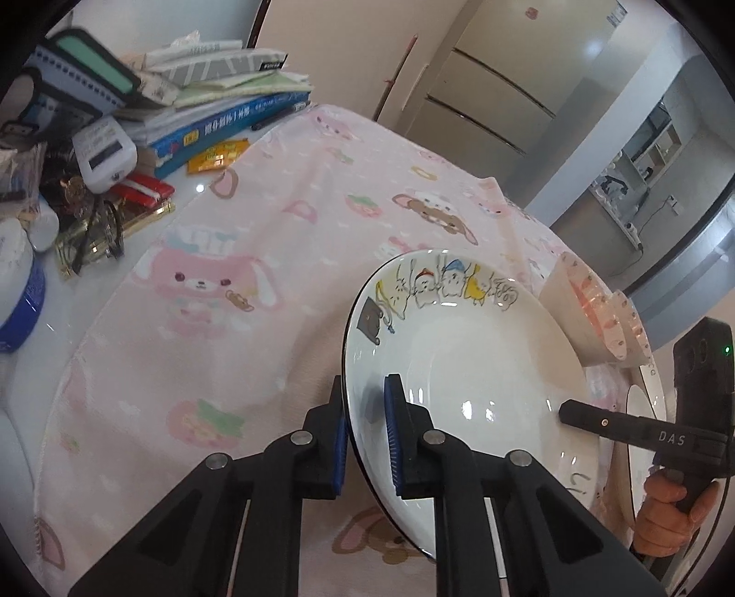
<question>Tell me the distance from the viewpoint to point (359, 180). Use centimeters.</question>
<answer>24.6 centimeters</answer>
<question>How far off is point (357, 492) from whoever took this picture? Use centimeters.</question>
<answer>10.6 centimeters</answer>
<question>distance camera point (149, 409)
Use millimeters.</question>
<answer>89 millimeters</answer>
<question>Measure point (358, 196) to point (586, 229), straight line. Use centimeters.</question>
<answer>174.5 centimeters</answer>
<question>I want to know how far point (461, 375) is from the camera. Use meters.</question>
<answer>0.164 meters</answer>
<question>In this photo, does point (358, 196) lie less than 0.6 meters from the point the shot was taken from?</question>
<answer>Yes</answer>
